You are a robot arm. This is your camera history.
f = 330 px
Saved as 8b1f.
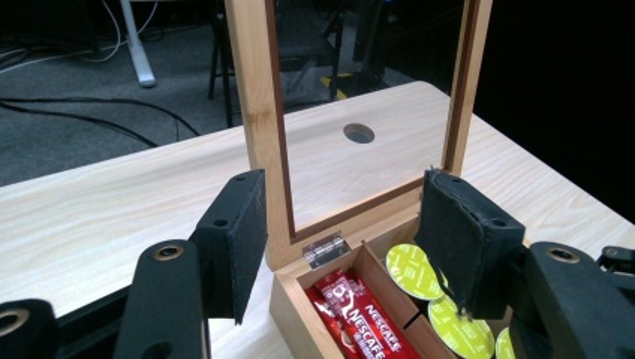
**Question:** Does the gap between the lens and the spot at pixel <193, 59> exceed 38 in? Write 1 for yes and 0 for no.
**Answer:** 1

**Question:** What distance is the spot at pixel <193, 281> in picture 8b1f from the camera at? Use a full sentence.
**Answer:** The range from the camera to the spot at pixel <193, 281> in picture 8b1f is 2.3 in.

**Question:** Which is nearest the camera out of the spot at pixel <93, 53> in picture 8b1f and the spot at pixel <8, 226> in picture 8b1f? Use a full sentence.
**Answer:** Comparing how far the spot at pixel <93, 53> in picture 8b1f and the spot at pixel <8, 226> in picture 8b1f are from the camera, the nearer is the spot at pixel <8, 226> in picture 8b1f.

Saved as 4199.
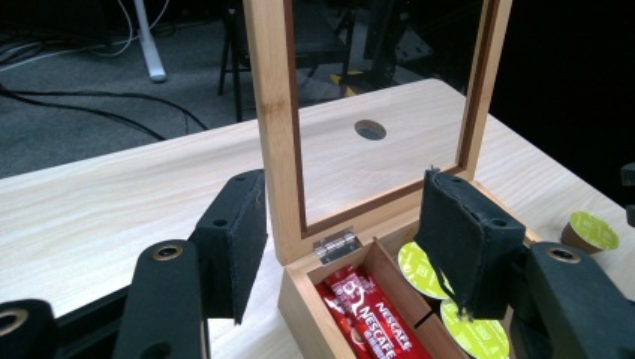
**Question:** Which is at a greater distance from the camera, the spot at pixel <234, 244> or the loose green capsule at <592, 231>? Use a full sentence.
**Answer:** Of the spot at pixel <234, 244> and the loose green capsule at <592, 231>, the more distant from the viewpoint is the loose green capsule at <592, 231>.

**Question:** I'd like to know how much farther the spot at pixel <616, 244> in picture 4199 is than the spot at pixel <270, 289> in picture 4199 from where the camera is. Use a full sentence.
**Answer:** Measured from the camera, the spot at pixel <616, 244> in picture 4199 sits behind the spot at pixel <270, 289> in picture 4199 by 2.3 in.

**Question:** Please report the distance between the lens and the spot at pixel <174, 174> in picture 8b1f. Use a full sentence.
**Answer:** The z-distance from the camera to the spot at pixel <174, 174> in picture 8b1f is 15.4 in.

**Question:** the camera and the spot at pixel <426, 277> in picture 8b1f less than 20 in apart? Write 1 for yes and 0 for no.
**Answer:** 1

